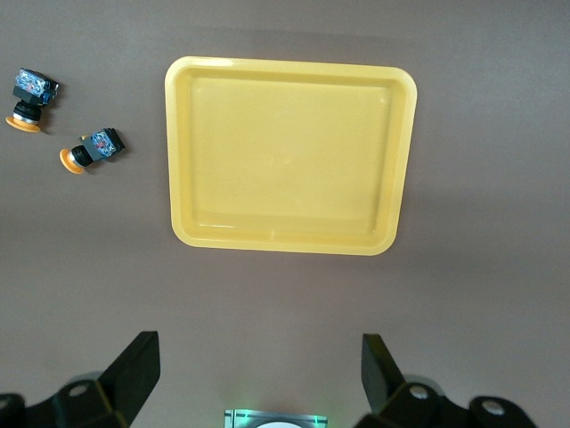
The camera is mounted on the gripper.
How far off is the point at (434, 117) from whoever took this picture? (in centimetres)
Approximately 48.6 cm.
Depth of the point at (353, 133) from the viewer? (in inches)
Approximately 19.5 in.
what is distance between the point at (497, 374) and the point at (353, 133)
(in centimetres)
Approximately 50.9 cm.
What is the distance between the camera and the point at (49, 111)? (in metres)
Approximately 0.490 m.
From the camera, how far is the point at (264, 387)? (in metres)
Approximately 0.633 m.
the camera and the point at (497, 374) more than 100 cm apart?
Nope.
